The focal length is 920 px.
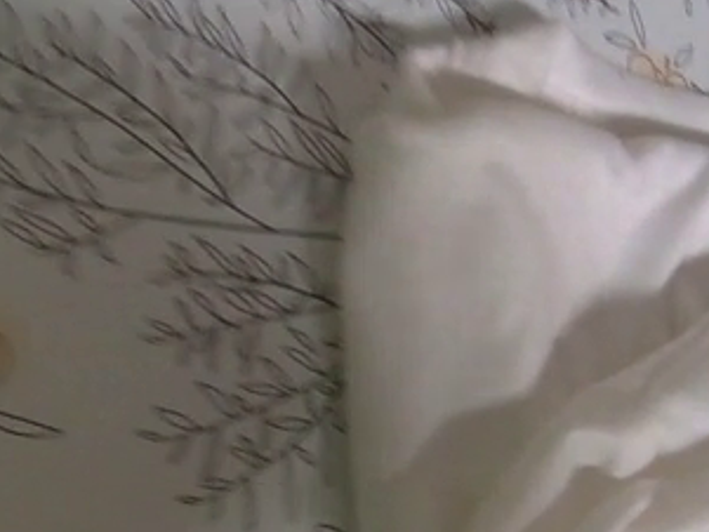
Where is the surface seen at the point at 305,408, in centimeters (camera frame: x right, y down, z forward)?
(-0.7, 2.1, 13.2)

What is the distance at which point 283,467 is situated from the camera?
0.422 ft

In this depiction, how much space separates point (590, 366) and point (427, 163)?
0.043m

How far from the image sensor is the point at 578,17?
0.595 feet

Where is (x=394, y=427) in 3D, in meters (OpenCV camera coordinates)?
(0.006, 0.024, 0.135)

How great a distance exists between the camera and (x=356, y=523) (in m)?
0.134

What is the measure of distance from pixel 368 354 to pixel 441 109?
0.134ft

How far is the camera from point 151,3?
0.428ft

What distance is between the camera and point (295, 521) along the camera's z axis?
128 millimetres

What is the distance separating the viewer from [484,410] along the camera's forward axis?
139 millimetres

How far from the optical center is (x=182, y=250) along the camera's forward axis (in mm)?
126

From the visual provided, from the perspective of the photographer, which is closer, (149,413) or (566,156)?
(149,413)

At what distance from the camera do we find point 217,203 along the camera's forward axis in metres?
0.130

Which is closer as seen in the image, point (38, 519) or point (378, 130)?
point (38, 519)

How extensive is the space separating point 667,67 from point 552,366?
0.082m

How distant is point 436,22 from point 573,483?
0.080 meters

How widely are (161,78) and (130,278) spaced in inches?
1.14

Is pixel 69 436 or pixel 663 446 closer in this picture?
pixel 69 436

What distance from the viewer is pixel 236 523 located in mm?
123

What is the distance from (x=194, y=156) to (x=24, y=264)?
1.14 inches

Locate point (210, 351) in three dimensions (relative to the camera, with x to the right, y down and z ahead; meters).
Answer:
(-0.020, 0.012, 0.126)
